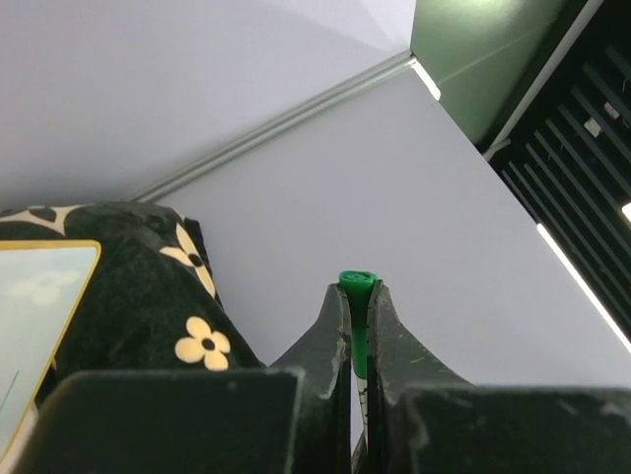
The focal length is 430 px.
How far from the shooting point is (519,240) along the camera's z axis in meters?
0.897

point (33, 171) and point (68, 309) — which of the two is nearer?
point (68, 309)

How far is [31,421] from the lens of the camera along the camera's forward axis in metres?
0.634

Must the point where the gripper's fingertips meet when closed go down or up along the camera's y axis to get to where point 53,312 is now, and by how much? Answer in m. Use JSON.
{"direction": "down", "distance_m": 0.060}

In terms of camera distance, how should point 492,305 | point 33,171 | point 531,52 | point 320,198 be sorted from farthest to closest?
point 531,52, point 320,198, point 492,305, point 33,171

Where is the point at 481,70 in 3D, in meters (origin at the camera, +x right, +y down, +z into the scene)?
(0.734, -0.736, 1.810)

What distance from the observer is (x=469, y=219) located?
926mm

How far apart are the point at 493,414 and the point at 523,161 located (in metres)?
3.096

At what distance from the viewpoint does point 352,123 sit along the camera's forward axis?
102.3 cm

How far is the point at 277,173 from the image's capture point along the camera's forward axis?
1015 millimetres

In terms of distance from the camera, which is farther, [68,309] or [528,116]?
[528,116]

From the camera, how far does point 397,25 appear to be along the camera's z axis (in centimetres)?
95.3

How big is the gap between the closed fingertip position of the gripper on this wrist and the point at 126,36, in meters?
0.664

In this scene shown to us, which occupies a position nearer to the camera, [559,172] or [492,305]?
[492,305]

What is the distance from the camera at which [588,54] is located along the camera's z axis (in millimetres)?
1865

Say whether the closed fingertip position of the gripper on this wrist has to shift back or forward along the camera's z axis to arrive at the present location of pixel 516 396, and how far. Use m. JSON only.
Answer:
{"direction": "back", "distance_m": 0.116}

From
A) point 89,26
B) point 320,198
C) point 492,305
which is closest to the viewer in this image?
point 89,26

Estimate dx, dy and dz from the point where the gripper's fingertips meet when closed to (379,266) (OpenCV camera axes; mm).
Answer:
(125, 45, 781)

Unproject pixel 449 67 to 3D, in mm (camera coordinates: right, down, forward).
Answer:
(531, -673, 1640)

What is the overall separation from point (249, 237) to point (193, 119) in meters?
0.274

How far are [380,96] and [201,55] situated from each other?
450 millimetres

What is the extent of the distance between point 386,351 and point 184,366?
0.679 meters

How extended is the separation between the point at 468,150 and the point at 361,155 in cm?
25.3

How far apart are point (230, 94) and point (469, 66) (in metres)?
1.243

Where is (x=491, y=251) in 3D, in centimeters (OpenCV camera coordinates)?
(38.7, 3.1, 90.0)

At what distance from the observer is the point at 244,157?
1032 millimetres

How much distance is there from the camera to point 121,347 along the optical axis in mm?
683
